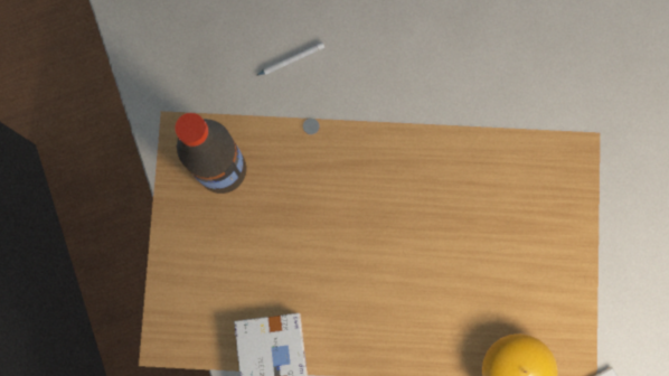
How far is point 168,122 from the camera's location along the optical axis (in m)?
1.264

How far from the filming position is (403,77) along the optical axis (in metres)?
1.266

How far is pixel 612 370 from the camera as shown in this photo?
1.192 meters

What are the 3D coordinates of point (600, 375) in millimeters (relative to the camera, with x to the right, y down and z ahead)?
(301, 212, 1192)

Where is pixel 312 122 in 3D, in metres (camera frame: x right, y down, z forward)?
(-0.026, -0.078, 1.258)

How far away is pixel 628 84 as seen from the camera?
125.8 cm

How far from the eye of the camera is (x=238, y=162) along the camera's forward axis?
1178 mm

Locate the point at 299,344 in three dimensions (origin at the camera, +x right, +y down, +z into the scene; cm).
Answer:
(-4.0, 17.6, 119.0)

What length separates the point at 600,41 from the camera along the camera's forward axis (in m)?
1.267

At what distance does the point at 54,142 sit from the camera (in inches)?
81.10

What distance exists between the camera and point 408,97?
1.262 meters

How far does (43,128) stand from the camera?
2.065 meters
